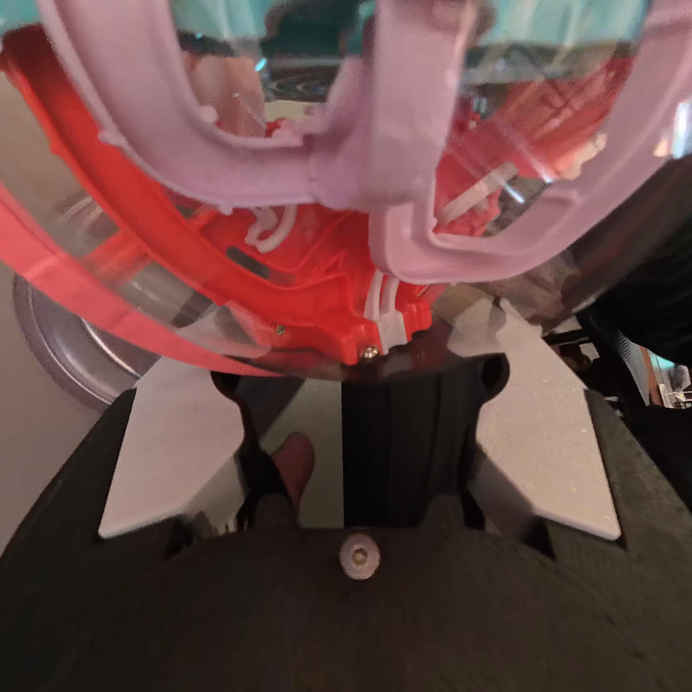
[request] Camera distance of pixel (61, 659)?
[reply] Estimated at 47 mm.
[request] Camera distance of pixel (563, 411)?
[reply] Estimated at 76 mm.
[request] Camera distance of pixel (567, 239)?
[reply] Estimated at 64 mm.
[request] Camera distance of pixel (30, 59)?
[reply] Estimated at 30 mm.
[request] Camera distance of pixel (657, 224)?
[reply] Estimated at 63 mm.
